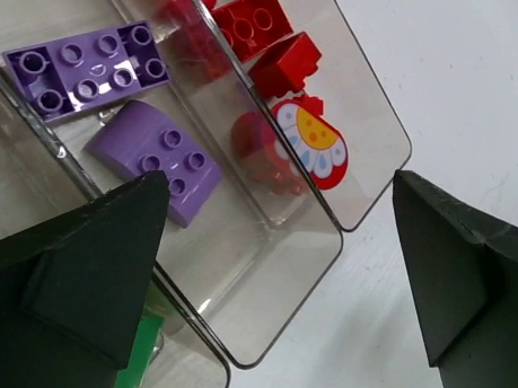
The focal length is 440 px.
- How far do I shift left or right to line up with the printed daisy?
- Right 17 mm.
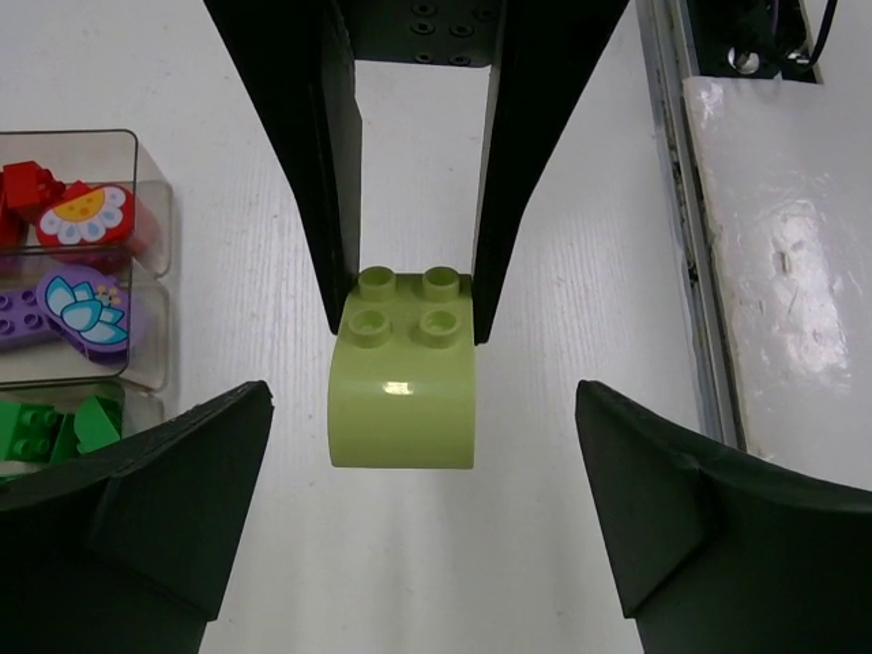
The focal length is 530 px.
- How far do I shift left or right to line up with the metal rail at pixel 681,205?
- Right 209 mm.
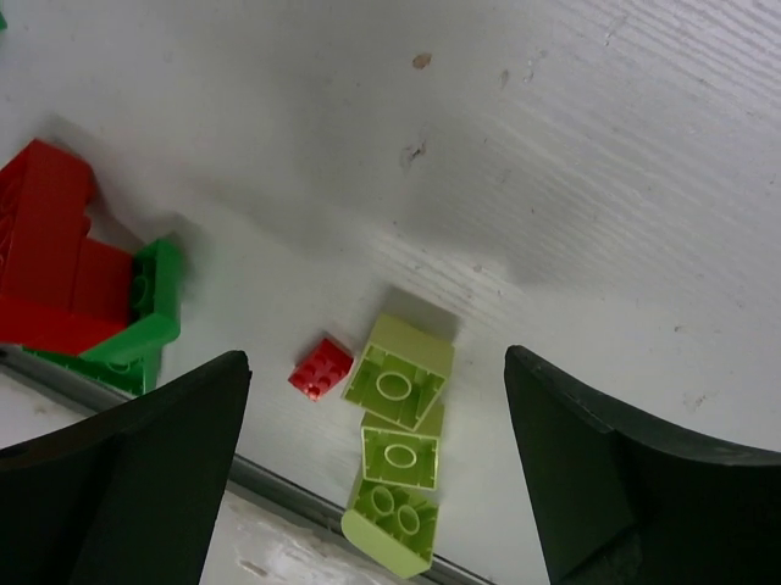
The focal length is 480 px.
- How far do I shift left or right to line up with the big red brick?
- Left 107 mm.
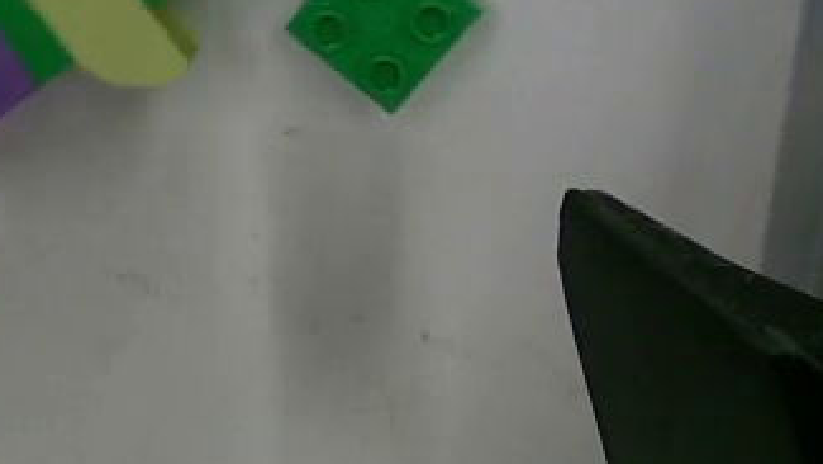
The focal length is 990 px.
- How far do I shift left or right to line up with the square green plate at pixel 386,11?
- Right 26 mm.
